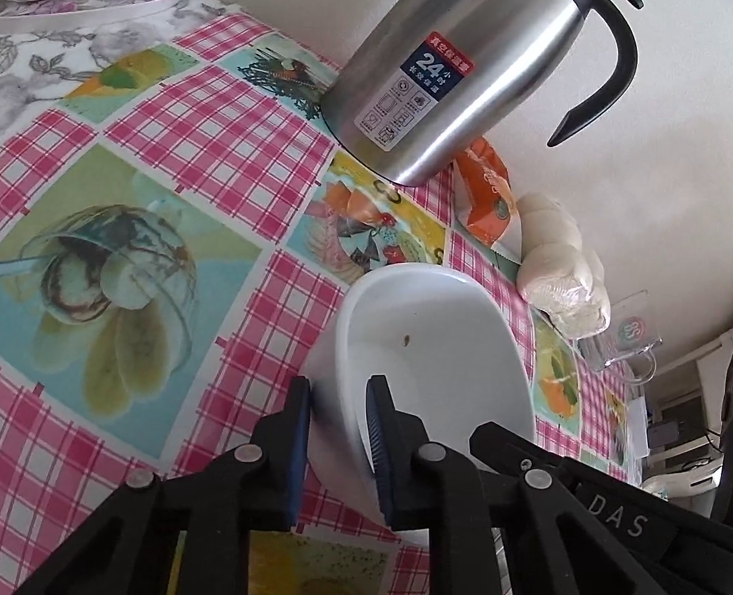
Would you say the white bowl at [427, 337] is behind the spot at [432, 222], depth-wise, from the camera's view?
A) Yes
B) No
B
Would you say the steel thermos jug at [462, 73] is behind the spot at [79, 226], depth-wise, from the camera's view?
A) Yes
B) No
A
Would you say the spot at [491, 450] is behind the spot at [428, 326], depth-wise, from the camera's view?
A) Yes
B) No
B
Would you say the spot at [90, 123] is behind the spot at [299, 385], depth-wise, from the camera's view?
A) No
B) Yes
B
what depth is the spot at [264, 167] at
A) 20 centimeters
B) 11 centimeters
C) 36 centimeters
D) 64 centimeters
A
